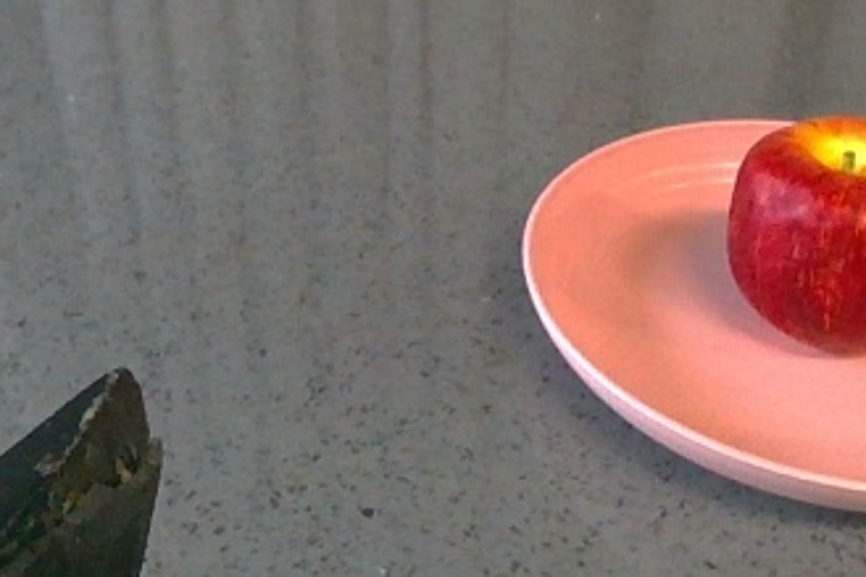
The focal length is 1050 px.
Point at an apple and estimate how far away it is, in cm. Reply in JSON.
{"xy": [846, 233], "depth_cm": 30.2}
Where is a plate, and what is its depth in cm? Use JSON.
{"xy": [688, 333], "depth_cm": 34.9}
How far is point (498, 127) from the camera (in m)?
0.489
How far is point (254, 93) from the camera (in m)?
0.516
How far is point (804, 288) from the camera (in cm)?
31.3
